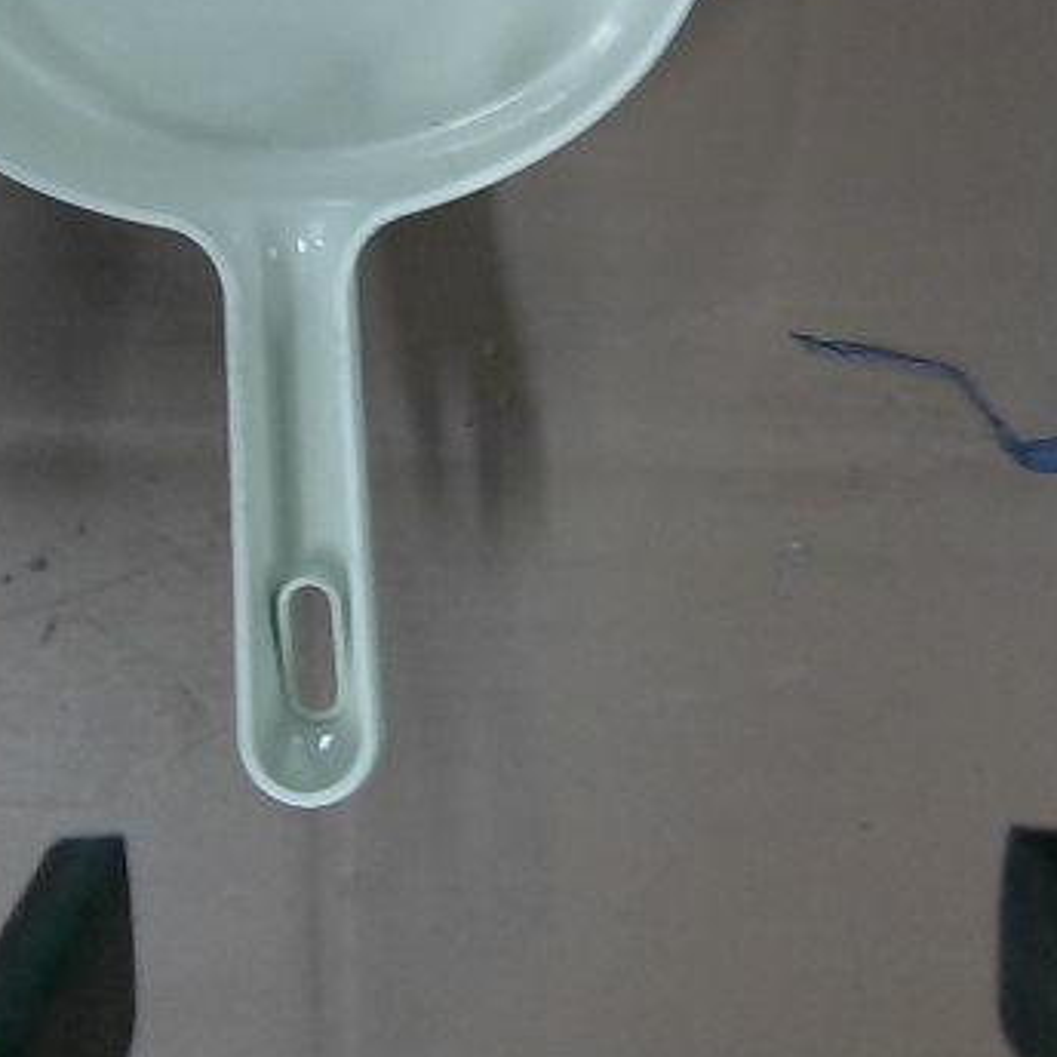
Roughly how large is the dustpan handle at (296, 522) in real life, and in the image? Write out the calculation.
Physical size ~ 12.9 cm
Edge pixels: (285, 223), (307, 803)
Size in pixels = sqrt((307 - 285)**2 + (803 - 223)**2) = 580 px
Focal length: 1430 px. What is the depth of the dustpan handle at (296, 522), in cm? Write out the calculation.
Distance = focal length * physical size / size in pixels = 1430 * 12.9 / 580 = 31.8 cm
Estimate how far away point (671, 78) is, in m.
0.376
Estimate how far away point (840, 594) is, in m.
0.398
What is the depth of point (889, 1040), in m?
0.420
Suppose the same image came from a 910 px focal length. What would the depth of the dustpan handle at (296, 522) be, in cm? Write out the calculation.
Distance = focal length * physical size / size in pixels = 910 * 12.9 / 580 = 20.2 cm
